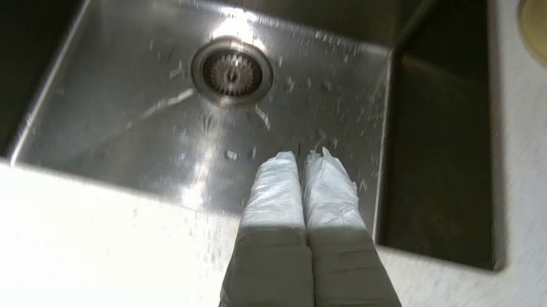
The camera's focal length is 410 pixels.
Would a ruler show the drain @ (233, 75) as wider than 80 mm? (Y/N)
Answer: Y
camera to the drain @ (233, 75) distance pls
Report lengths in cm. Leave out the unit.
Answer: 60.2
